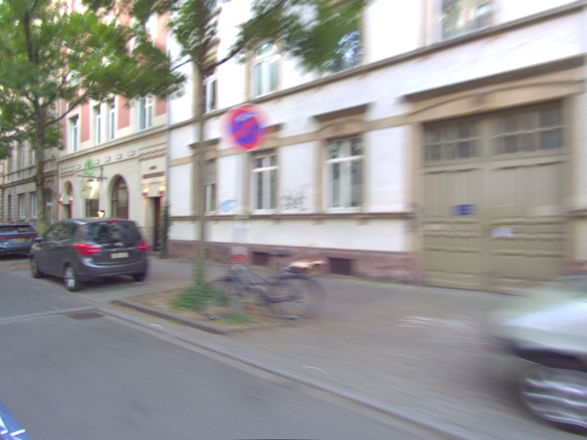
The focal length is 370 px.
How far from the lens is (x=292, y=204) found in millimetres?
9896

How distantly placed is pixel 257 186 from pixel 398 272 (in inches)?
207

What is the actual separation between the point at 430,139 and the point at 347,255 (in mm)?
3098

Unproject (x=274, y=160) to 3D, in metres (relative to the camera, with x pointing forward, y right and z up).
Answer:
(11.27, -0.60, 1.78)

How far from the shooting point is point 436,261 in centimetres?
779

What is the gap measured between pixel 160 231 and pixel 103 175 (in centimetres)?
577

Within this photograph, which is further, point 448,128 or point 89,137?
point 89,137

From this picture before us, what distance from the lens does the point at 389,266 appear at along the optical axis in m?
8.16

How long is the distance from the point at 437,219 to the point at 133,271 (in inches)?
265

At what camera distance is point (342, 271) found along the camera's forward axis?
9.58 meters

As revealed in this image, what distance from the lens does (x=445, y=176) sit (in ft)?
25.4

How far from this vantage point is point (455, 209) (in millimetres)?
7589

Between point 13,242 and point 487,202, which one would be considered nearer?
point 487,202

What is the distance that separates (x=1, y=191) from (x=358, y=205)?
31.6m

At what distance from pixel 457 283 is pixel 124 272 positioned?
7102 mm

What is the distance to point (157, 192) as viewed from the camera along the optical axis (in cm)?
1422

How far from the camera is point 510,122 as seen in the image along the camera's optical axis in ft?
26.7

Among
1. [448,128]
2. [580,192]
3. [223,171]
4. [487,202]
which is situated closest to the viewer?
[580,192]

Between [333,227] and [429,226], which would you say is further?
[333,227]

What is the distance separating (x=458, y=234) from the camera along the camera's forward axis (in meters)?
7.55

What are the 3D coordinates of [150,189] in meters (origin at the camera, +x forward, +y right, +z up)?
(14.51, -5.75, 1.21)

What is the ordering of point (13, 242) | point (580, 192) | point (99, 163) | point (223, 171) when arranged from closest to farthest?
1. point (580, 192)
2. point (223, 171)
3. point (13, 242)
4. point (99, 163)

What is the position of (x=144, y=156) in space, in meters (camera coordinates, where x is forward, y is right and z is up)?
(14.89, -6.17, 2.57)
